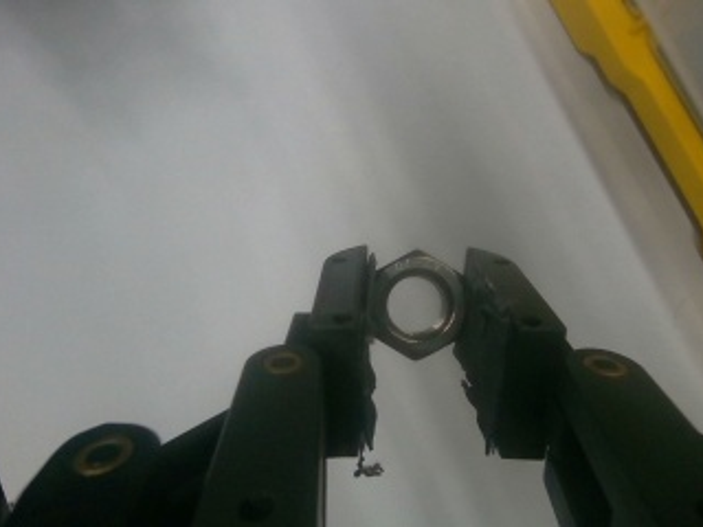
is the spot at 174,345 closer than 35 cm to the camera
Yep

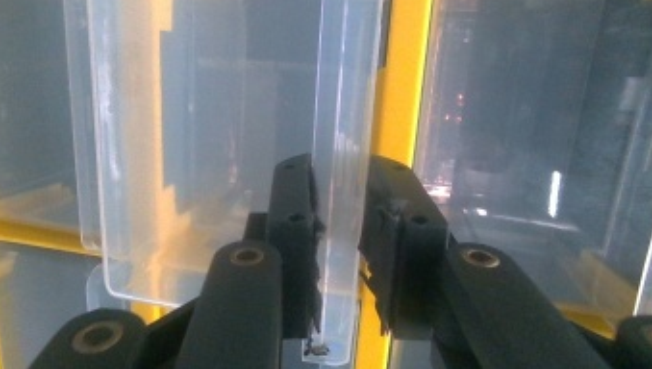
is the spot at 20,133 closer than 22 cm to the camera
Yep

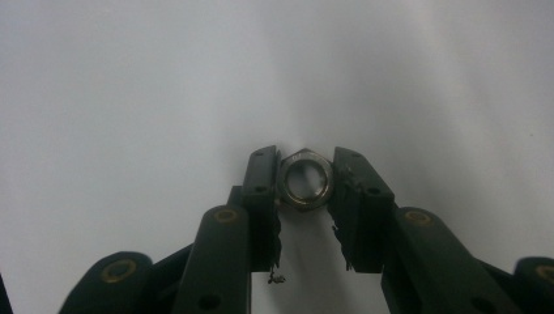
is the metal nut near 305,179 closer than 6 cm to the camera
Nope

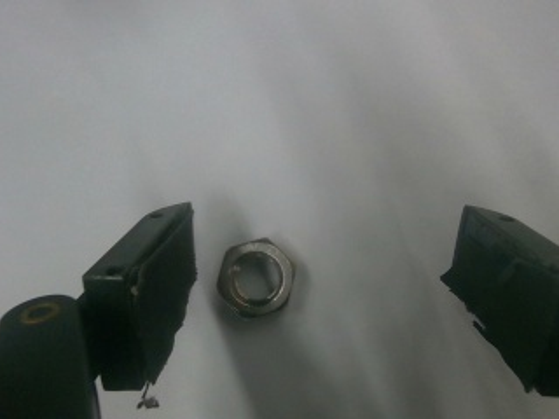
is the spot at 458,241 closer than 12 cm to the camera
Yep

